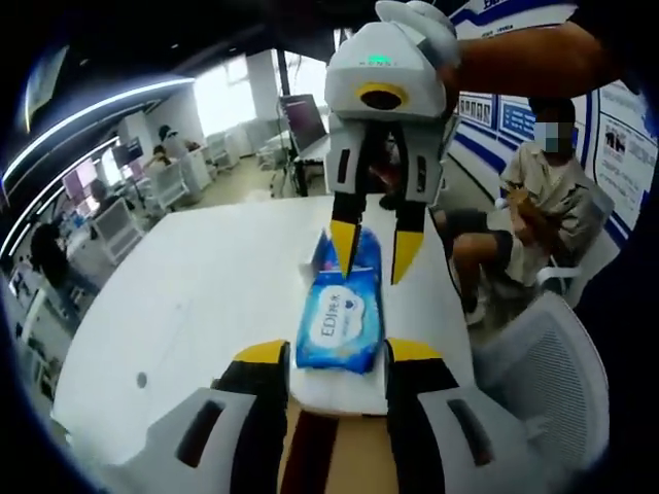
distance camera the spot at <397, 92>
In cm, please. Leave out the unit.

8.8

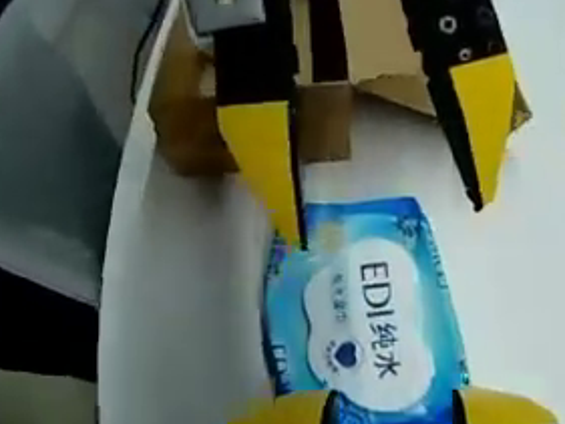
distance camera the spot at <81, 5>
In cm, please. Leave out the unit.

43.1

